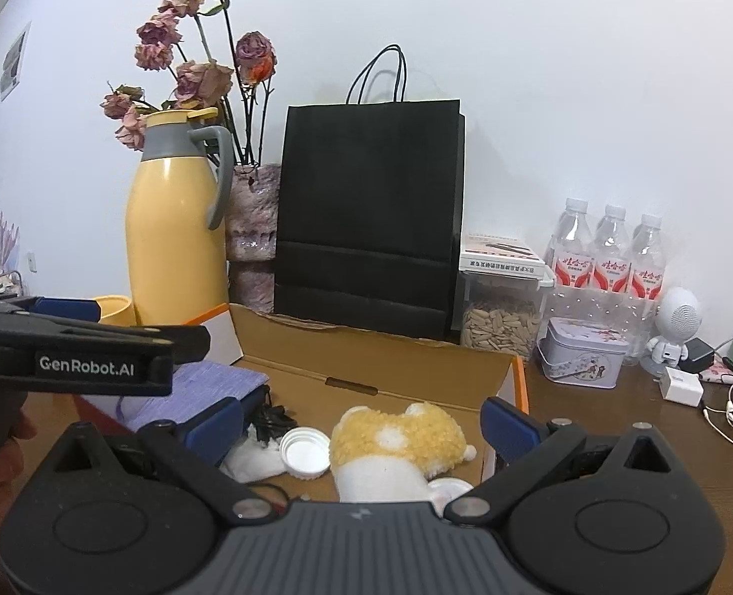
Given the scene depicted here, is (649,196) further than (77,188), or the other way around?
(77,188)

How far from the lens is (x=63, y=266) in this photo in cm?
97.4

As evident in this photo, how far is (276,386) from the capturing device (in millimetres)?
388

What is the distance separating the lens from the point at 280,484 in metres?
0.25

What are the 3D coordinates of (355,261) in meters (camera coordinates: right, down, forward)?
(-0.015, -0.049, 0.498)

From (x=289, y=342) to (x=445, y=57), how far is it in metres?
0.47

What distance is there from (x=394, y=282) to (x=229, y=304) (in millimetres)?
211

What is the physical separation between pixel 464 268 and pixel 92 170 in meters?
1.02

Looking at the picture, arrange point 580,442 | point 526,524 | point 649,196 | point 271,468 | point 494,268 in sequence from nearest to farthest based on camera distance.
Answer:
1. point 526,524
2. point 580,442
3. point 271,468
4. point 494,268
5. point 649,196

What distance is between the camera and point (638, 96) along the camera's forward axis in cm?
38.9

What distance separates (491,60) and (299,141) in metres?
0.32

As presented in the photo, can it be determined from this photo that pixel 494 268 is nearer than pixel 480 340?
Yes

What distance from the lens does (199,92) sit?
1.354 ft

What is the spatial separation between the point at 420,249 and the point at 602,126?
343 millimetres

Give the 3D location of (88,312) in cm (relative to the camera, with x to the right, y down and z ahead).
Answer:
(-18.9, 0.9, 20.3)

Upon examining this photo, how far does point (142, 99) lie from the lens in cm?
51.3

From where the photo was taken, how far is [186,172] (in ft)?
1.31

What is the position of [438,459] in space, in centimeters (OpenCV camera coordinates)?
(5.0, 11.3, 24.0)

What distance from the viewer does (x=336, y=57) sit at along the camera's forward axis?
1.738ft

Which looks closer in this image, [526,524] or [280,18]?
[526,524]

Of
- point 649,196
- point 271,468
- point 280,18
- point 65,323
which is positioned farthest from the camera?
point 280,18

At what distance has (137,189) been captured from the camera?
1.286 ft

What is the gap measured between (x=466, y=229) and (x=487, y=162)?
10.7cm
